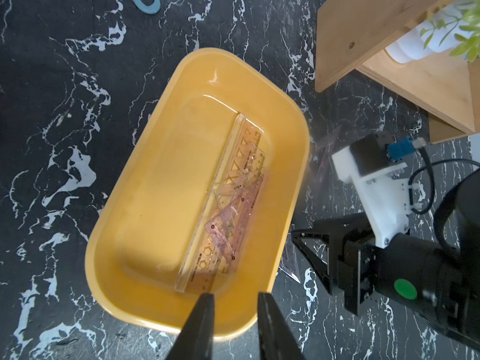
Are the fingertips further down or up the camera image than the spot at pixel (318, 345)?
up
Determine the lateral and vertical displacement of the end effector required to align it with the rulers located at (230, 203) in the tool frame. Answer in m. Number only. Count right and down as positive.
-0.009, 0.048
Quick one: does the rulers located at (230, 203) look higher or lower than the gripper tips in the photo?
higher
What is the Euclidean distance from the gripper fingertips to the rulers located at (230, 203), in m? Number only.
0.167
